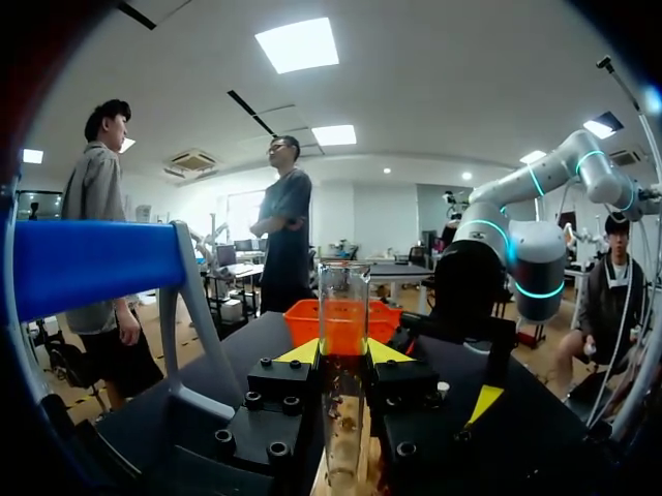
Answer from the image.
Give me the depth of the upright test tube at pixel column 344, row 340. 0.09 m
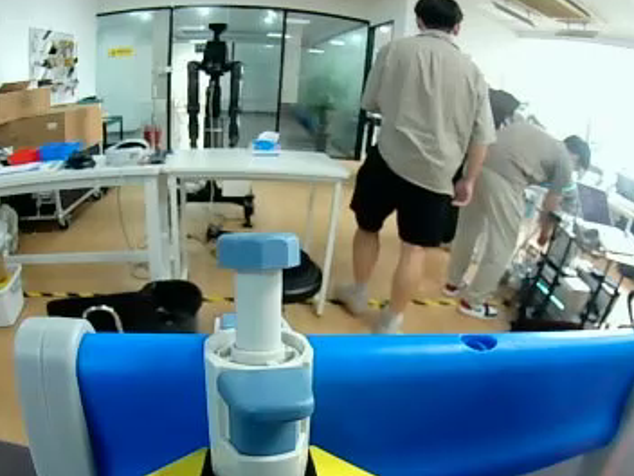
Give me the depth of the blue plunger cap at pixel column 260, row 251. 0.09 m
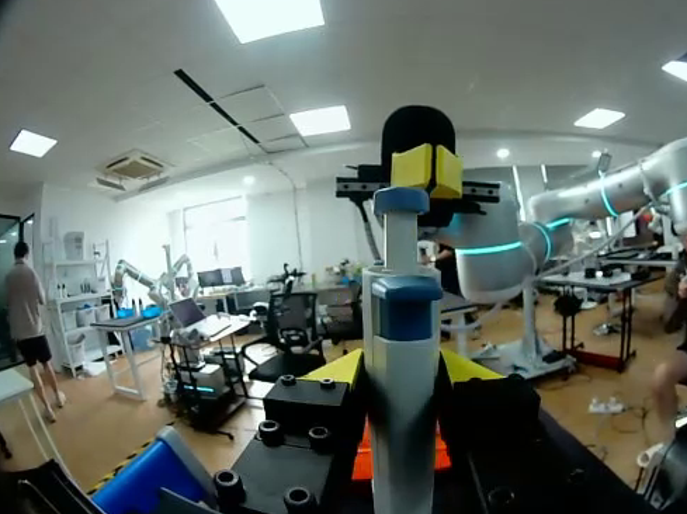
Give me the depth of the point at column 259, row 16. 1.28 m
